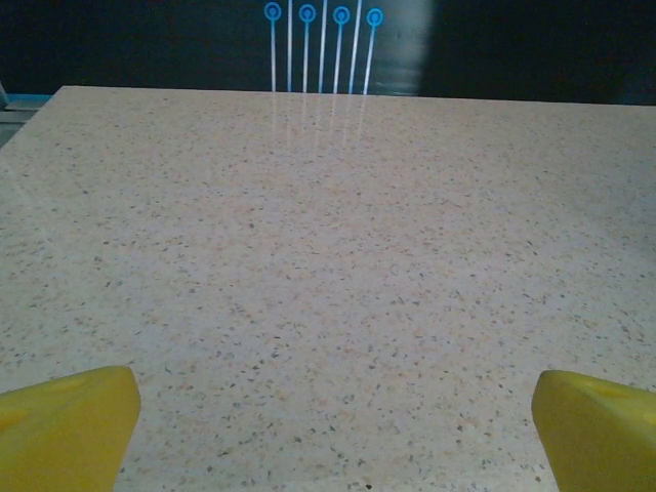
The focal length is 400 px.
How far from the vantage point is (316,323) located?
23.6 centimetres

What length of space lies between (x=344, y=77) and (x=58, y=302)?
1.240 ft

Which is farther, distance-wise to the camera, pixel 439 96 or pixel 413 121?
pixel 439 96

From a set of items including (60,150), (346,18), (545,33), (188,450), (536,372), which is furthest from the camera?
(545,33)

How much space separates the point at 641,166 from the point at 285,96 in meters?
0.388

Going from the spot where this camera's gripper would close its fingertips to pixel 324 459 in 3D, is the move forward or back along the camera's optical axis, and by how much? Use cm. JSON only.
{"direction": "forward", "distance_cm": 8.8}

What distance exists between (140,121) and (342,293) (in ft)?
0.946

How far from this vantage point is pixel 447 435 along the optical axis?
193mm

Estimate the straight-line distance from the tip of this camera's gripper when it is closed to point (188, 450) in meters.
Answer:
0.123

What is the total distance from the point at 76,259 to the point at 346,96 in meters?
0.344

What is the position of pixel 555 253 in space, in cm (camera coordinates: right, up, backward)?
(17.0, -0.6, -29.7)

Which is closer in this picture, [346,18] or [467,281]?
[467,281]

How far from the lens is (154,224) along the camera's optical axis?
287 millimetres

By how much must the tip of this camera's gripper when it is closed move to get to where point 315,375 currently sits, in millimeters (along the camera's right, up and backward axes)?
(-8, -35, -118)

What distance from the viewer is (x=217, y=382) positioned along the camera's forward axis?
204 millimetres

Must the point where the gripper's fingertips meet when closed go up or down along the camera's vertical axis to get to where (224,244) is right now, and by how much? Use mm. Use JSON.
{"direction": "up", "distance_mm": 35}

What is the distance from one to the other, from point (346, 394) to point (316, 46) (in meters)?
0.385

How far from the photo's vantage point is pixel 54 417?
0.223 feet

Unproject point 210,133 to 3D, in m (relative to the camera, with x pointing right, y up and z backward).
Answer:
(-0.115, 0.109, -0.389)

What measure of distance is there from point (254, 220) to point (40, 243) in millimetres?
143

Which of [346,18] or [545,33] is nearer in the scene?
[346,18]

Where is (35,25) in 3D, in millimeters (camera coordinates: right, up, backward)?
(-301, 226, -407)

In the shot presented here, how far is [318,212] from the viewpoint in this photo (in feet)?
1.022

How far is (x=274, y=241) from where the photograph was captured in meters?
0.284

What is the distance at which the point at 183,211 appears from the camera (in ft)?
0.986

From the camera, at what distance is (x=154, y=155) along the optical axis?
35.4cm

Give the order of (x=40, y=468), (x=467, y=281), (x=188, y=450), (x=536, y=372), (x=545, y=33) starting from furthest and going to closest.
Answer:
(x=545, y=33) > (x=467, y=281) > (x=536, y=372) > (x=188, y=450) > (x=40, y=468)
